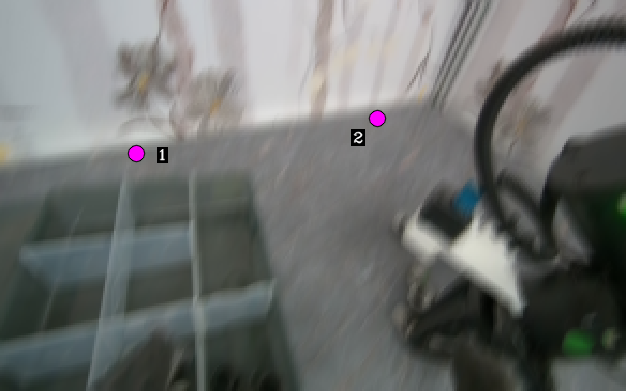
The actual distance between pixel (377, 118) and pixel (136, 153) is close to 43.7cm.
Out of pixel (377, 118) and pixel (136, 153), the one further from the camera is pixel (377, 118).
